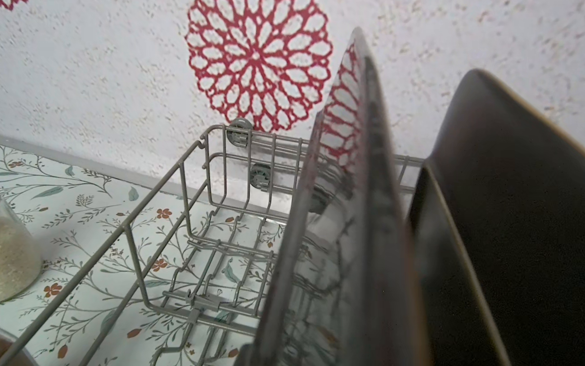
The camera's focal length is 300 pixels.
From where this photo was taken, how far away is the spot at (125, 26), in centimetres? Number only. 35.6
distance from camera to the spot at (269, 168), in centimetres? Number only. 38.4
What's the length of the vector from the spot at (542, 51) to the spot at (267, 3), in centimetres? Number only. 25.3
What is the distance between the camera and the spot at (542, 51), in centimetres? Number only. 27.3
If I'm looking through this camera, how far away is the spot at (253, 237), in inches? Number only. 13.4
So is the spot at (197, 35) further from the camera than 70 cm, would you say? no
